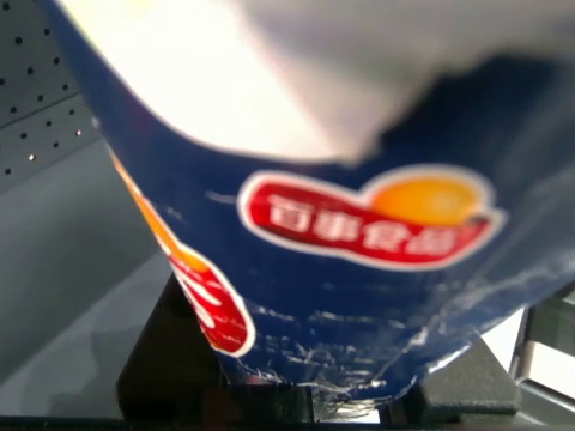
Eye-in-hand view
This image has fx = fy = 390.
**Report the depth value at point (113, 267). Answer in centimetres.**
29.0

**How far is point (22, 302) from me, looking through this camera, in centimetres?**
25.6

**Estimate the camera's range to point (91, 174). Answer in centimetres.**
36.0

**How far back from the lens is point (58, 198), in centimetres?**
33.0

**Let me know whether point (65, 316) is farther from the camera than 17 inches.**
No.

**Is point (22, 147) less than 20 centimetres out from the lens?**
No.

